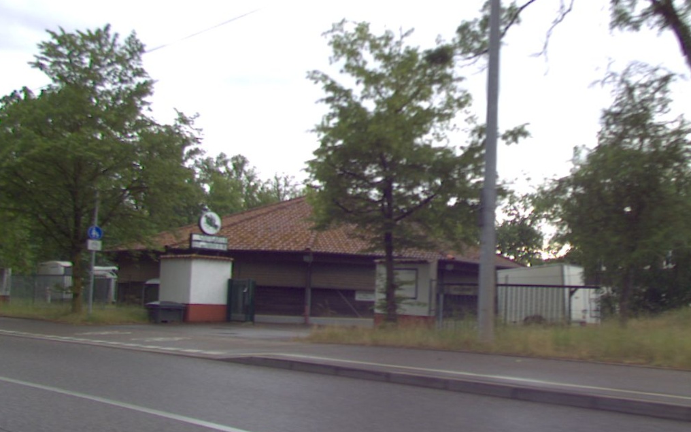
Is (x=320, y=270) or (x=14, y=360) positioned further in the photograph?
(x=320, y=270)

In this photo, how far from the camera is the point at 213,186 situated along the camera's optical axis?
77795 mm

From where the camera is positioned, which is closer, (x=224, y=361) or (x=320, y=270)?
(x=224, y=361)

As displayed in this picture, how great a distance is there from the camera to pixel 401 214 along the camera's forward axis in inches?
628

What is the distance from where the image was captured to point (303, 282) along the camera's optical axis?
26.0m

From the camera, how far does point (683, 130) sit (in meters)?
13.2

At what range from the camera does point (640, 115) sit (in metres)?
15.0

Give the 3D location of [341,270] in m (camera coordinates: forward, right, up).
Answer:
(26.23, -0.12, -2.04)

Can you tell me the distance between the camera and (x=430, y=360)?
999 centimetres

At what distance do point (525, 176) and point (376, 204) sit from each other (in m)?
3.69

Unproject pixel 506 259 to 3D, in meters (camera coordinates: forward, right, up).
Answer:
(30.97, 7.53, -1.94)

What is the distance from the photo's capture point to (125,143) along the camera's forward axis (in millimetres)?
22993

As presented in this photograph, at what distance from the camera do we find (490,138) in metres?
15.0

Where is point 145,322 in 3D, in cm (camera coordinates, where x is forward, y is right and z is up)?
(2279, -642, -337)

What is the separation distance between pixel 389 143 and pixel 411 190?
44.5 inches

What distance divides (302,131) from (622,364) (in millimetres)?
10447

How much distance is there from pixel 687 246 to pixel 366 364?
26.0ft

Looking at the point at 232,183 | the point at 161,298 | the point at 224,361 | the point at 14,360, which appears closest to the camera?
the point at 224,361

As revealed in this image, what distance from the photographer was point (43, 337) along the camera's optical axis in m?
16.4

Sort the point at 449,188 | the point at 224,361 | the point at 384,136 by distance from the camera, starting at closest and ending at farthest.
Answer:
1. the point at 224,361
2. the point at 384,136
3. the point at 449,188

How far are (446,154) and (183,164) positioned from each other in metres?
14.0

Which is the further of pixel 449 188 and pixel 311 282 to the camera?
pixel 311 282

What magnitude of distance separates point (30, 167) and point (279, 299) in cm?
946
